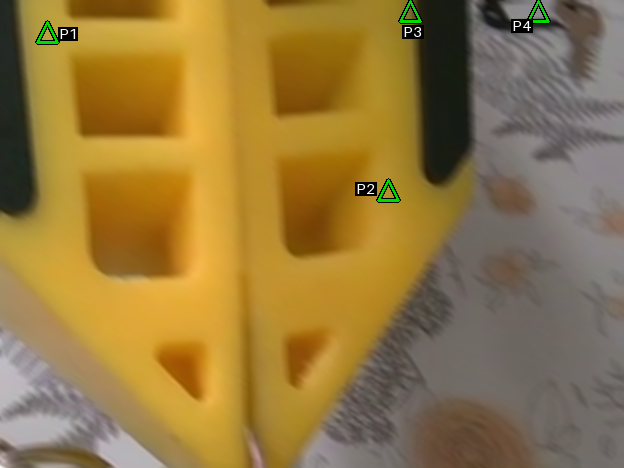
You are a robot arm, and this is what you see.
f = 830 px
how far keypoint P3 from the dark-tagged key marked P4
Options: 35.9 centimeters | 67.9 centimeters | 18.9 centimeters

35.9 centimeters

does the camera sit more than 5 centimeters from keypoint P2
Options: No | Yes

Yes

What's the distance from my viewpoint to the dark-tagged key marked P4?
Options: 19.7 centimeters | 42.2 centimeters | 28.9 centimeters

42.2 centimeters

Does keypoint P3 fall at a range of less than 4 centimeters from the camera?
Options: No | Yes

No

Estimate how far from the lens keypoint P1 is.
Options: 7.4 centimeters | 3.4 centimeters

7.4 centimeters

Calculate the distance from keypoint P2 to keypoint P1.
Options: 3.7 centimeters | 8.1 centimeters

3.7 centimeters

